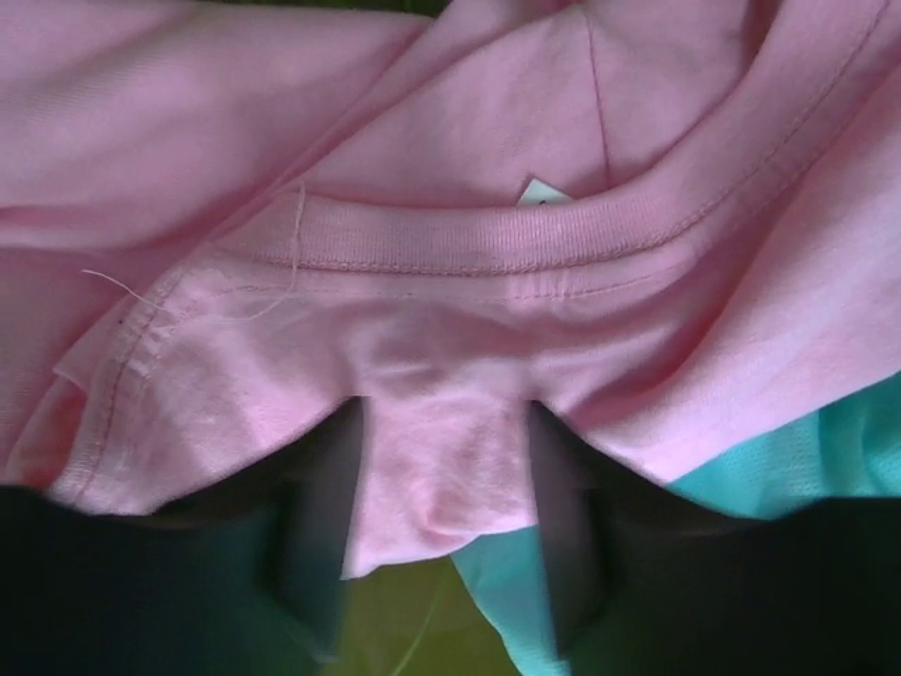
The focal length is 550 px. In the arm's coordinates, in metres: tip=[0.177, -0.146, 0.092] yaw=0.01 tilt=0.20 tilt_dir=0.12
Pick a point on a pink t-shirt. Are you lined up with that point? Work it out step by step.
Pink t-shirt: pixel (301, 179)
Spot straight below the gripper: (440, 397)
Gap right in the image ≈ -0.026 m
Gap up in the image ≈ 0.055 m
Image right, in the arm's axes = (cos(yaw), sin(yaw)) = (cos(0.01), sin(0.01)) = (1.000, 0.010)
Image up, in the arm's axes = (-sin(yaw), cos(yaw)) = (-0.010, 1.000)
Move = gap right * image right + gap up * image up = -0.026 * (1.000, 0.010) + 0.055 * (-0.010, 1.000) = (-0.027, 0.055) m
Target = tip + move = (0.177, -0.146) + (-0.027, 0.055) = (0.150, -0.091) m
Length of the move = sqrt((-0.027)^2 + 0.055^2) = 0.061 m
Lined up (within 0.02 m)? 0.061 >= 0.02, so no
